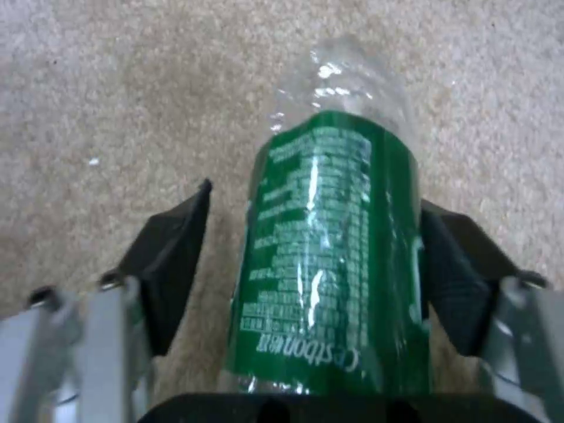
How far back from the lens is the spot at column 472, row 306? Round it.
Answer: around 8 cm
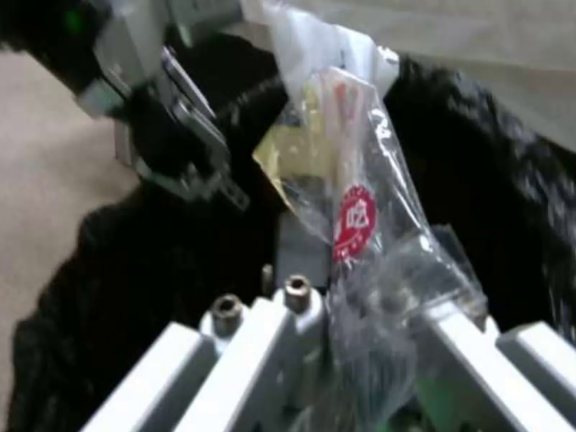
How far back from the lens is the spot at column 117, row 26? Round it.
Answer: around 17 cm
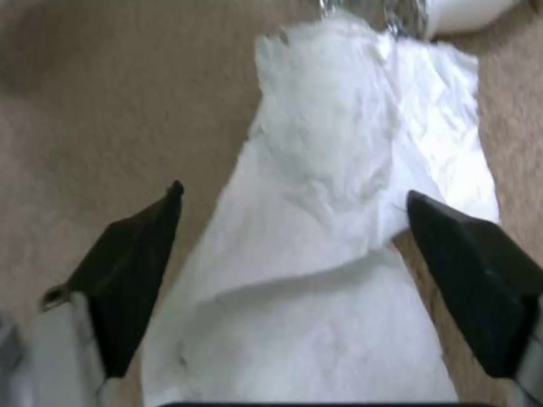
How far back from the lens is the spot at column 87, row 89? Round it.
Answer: around 21 cm
